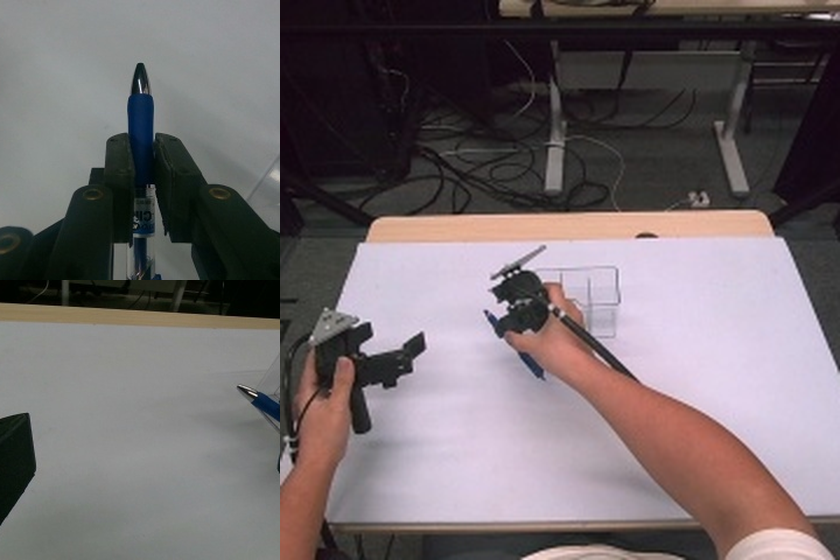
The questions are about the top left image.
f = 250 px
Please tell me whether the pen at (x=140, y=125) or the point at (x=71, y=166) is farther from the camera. The point at (x=71, y=166) lies farther out.
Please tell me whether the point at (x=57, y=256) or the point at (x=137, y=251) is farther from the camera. The point at (x=137, y=251) lies farther out.
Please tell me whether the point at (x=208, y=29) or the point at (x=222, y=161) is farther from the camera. The point at (x=208, y=29) lies farther out.
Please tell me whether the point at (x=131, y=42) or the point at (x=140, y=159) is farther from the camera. The point at (x=131, y=42) lies farther out.
